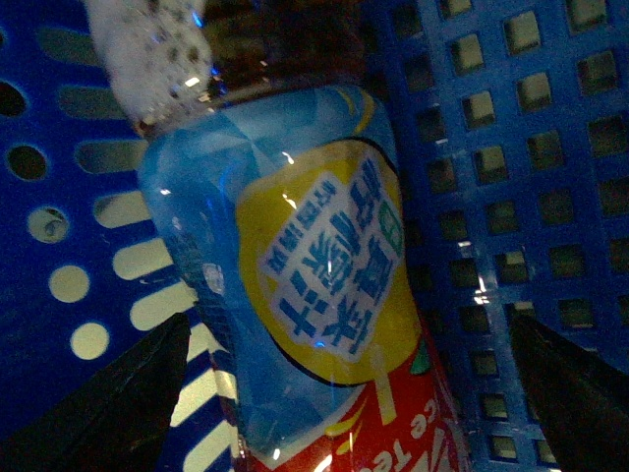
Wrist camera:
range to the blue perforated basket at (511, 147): 10.9 cm.
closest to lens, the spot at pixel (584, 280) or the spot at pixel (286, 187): The spot at pixel (286, 187).
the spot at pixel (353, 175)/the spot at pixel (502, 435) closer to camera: The spot at pixel (353, 175).
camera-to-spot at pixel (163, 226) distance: 8.8 cm.
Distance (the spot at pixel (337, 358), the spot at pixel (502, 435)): 8.9 cm.
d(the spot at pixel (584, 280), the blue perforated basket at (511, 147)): 4.4 cm.
